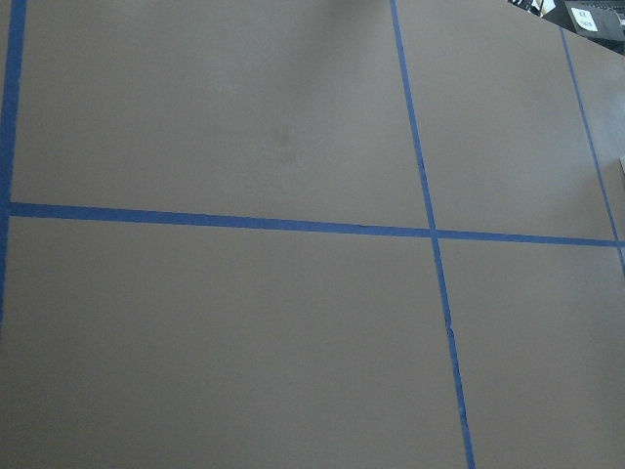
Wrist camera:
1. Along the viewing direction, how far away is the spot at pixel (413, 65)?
I'd estimate 56.8 centimetres.
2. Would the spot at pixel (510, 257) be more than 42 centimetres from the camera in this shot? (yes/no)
Yes
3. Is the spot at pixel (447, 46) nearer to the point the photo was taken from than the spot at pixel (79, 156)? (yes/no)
No
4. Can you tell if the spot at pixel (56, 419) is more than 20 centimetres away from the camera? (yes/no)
Yes
